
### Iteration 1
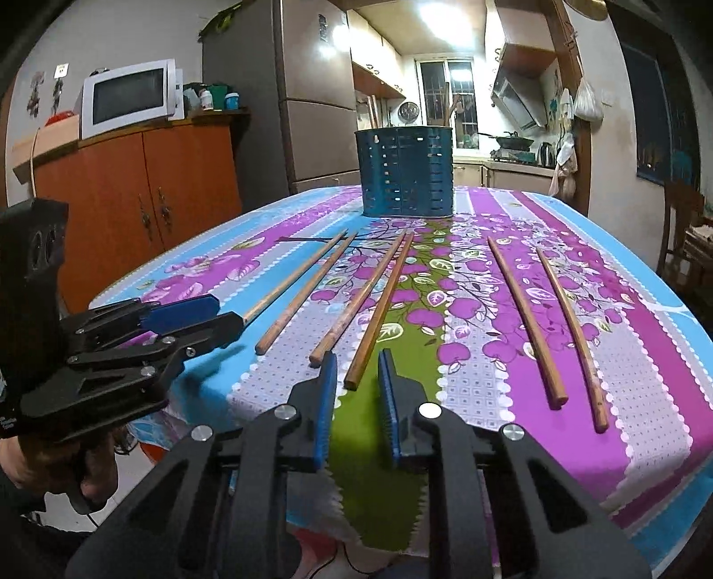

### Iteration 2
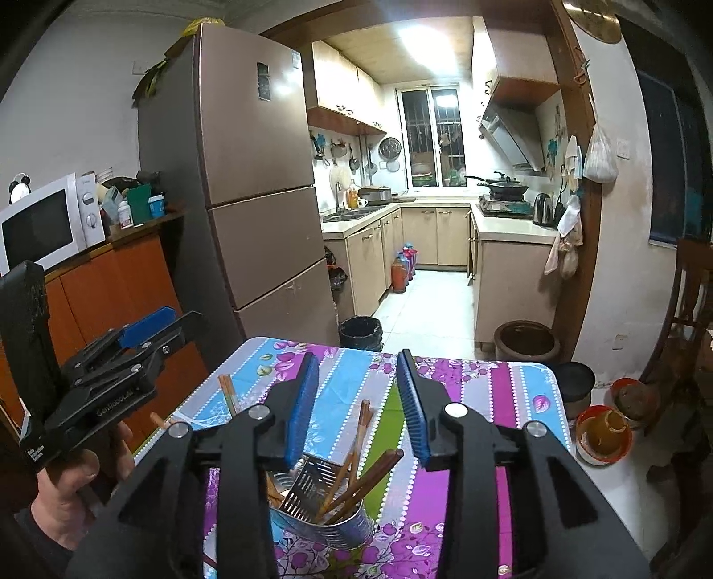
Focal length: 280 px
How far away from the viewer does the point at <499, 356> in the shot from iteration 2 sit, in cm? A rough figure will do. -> 126 cm
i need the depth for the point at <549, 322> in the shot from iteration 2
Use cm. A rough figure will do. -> 137 cm

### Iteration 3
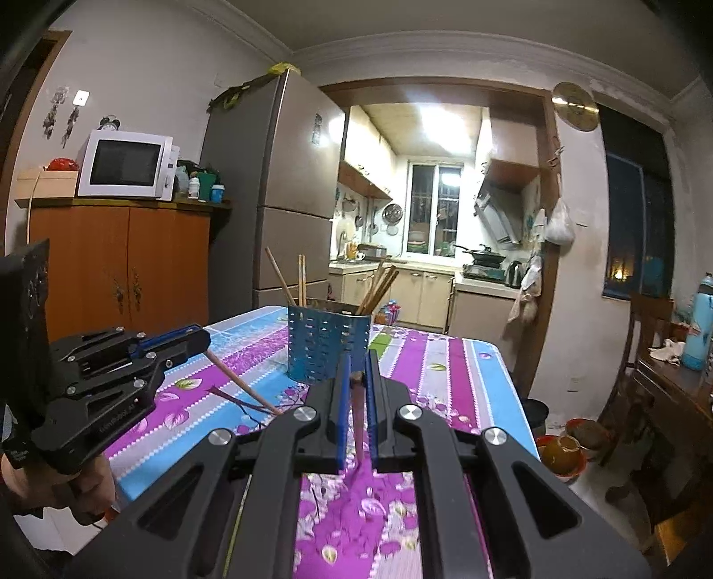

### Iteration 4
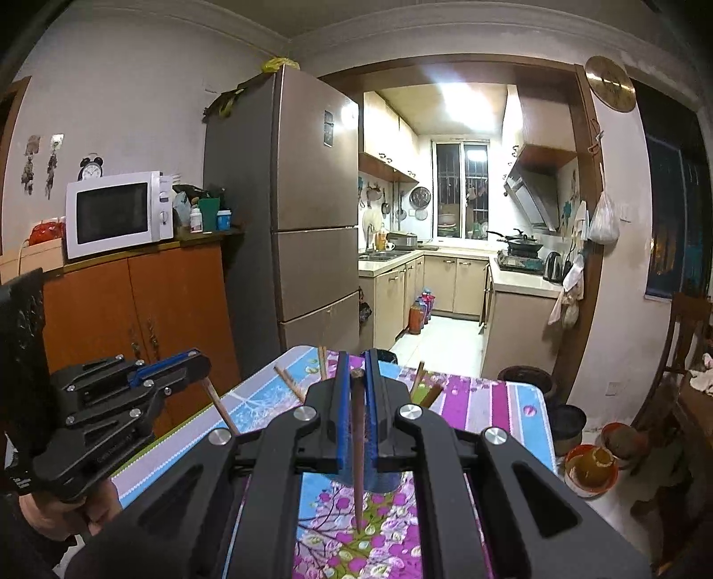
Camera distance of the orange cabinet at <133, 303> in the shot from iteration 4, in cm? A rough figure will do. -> 67 cm
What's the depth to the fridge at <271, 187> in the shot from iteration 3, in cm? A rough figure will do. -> 103 cm
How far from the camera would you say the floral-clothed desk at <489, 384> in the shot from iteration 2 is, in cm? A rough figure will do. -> 47 cm
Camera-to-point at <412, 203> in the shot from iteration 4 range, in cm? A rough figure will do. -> 340 cm
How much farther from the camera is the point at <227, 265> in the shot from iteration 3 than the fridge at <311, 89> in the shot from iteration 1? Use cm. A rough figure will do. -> 24 cm
